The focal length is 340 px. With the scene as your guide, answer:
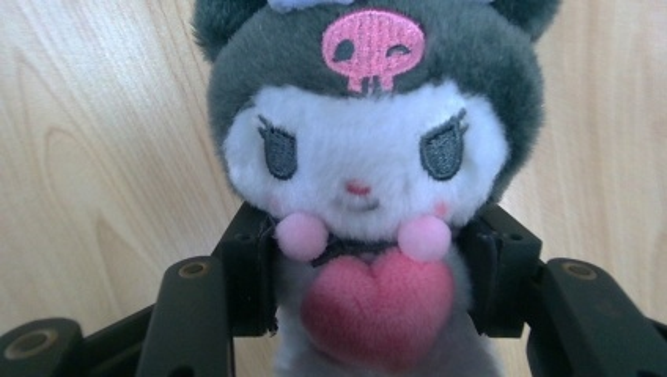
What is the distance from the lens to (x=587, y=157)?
0.476ft

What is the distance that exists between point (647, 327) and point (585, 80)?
122 millimetres

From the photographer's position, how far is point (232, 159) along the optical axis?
7.6 cm

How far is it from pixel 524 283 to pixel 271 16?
76 mm

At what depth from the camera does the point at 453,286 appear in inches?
3.07

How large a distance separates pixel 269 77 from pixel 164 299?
0.046m

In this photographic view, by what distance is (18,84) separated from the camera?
141mm

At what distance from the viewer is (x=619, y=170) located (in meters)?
0.146

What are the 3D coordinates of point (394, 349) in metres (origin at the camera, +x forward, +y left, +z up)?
(0.068, -0.012, -0.032)

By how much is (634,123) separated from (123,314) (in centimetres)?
24.3

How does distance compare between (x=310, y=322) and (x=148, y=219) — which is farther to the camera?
(x=148, y=219)

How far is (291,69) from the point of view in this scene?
2.63 inches

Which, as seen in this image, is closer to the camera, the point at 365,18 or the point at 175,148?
the point at 365,18

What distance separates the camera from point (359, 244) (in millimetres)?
77

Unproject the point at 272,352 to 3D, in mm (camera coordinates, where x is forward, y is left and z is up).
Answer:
(163, 29, -79)

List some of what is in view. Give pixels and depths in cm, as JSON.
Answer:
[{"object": "small plush toy", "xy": [365, 165], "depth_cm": 6.9}]

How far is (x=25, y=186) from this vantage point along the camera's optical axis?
0.149m
